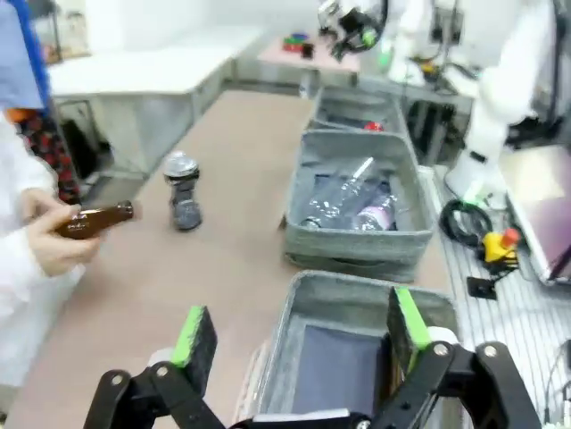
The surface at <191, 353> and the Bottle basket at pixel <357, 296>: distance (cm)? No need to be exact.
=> Around 32 cm, point to point.
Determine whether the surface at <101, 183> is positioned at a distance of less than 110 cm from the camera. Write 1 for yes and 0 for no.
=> 0
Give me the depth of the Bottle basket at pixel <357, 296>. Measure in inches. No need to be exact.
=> 16 in, roughly.
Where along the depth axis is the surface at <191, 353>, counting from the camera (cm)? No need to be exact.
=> The camera is 11 cm from the surface at <191, 353>.
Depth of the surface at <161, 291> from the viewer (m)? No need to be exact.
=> Its depth is about 0.45 m.
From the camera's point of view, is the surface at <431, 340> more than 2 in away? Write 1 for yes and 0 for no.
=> 1
